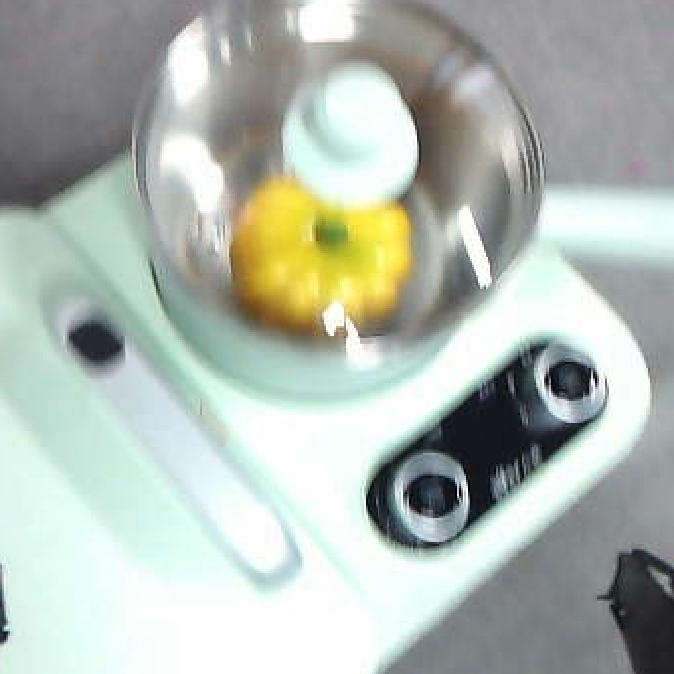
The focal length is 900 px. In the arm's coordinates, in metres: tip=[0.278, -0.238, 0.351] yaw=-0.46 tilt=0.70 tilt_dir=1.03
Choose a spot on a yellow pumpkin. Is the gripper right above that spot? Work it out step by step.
Yellow pumpkin: pixel (321, 255)
Going straight down, the gripper lands at: (274, 652)
Gap right in the image: about 0.015 m
Gap up in the image: about 0.141 m
Image right, in the arm's axes = (cos(yaw), sin(yaw)) = (cos(-0.46), sin(-0.46)) = (0.896, -0.444)
Image up, in the arm's axes = (-sin(yaw), cos(yaw)) = (0.444, 0.896)
Move = gap right * image right + gap up * image up = 0.015 * (0.896, -0.444) + 0.141 * (0.444, 0.896) = (0.076, 0.120) m
New position = tip + move = (0.278, -0.238) + (0.076, 0.120) = (0.354, -0.118) m
Distance to move = sqrt(0.076^2 + 0.120^2) = 0.142 m
Lined up (within 0.02 m)? 0.142 >= 0.02, so no
